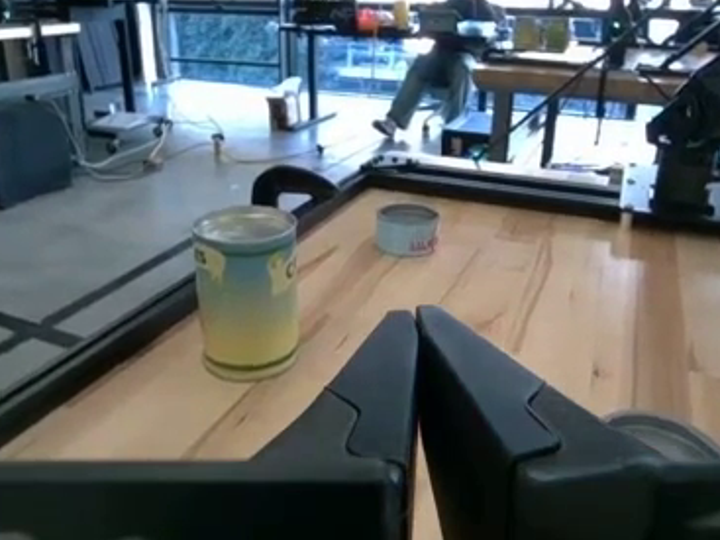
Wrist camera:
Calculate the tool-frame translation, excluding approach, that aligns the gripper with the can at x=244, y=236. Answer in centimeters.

8 cm left, 9 cm down

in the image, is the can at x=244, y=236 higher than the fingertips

yes

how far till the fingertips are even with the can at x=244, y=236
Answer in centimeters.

27 cm

